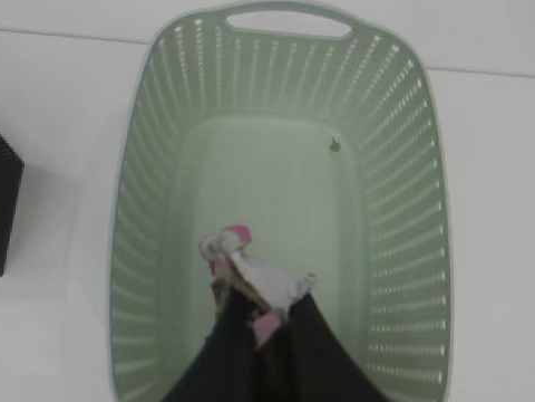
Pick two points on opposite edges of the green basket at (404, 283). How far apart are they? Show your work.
Actual size ≈ 16.0 cm
Edge pixels: (113, 210), (447, 215)
Apparent size = √((447 - 113)² + (215 - 210)²) = 334 px
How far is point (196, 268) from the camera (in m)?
0.331
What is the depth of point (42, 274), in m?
0.321
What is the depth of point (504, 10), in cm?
42.3
